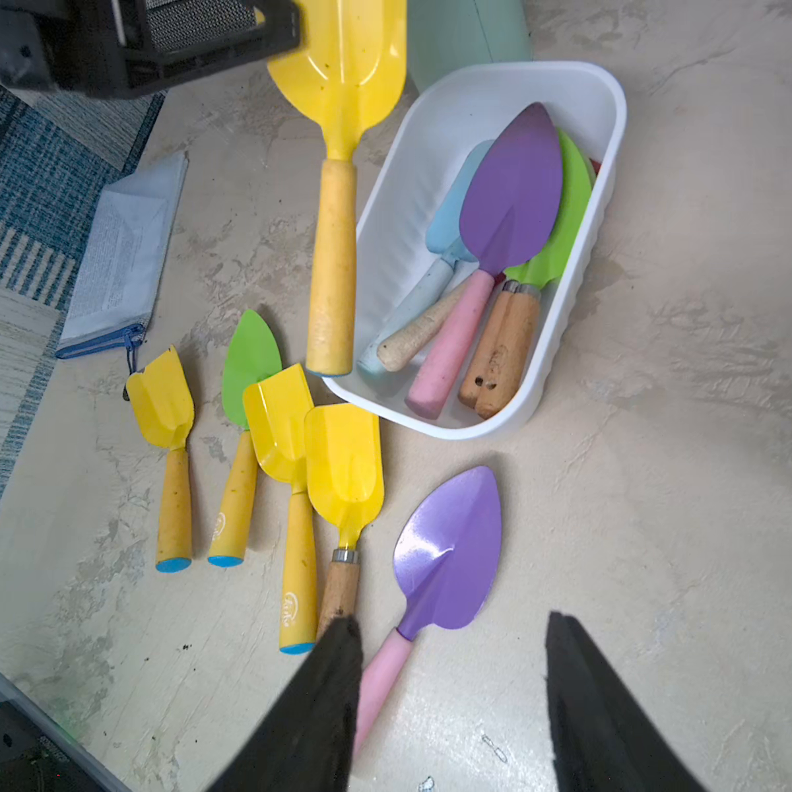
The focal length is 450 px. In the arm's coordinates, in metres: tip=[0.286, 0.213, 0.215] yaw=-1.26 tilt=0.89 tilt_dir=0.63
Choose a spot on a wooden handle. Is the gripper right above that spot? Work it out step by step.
Wooden handle: at (503, 377)
Where the gripper would land: (571, 603)
Error right in the image ≈ -0.024 m
Error up in the image ≈ 0.123 m
Image right, in the arm's axes = (cos(yaw), sin(yaw)) = (cos(-1.26), sin(-1.26)) = (0.306, -0.952)
Image up, in the arm's axes = (-sin(yaw), cos(yaw)) = (0.952, 0.306)
Move = error right × image right + error up × image up = -0.024 × (0.306, -0.952) + 0.123 × (0.952, 0.306) = (0.110, 0.060) m
New position = tip + move = (0.286, 0.213) + (0.110, 0.060) = (0.396, 0.273) m
Distance to move = √(0.110² + 0.060²) = 0.125 m
Lined up (within 0.02 m)? 0.125 ≥ 0.02, so no
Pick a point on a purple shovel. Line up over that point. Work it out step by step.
Purple shovel: at (446, 556)
Where the gripper would land: (571, 603)
Error right in the image ≈ -0.081 m
Error up in the image ≈ 0.026 m
Image right, in the arm's axes = (cos(yaw), sin(yaw)) = (cos(-1.26), sin(-1.26)) = (0.306, -0.952)
Image up, in the arm's axes = (-sin(yaw), cos(yaw)) = (0.952, 0.306)
Move = error right × image right + error up × image up = -0.081 × (0.306, -0.952) + 0.026 × (0.952, 0.306) = (0.000, 0.085) m
New position = tip + move = (0.286, 0.213) + (0.000, 0.085) = (0.286, 0.298) m
Distance to move = √(0.000² + 0.085²) = 0.085 m
Lined up before the move (within 0.02 m)? 0.085 ≥ 0.02, so no
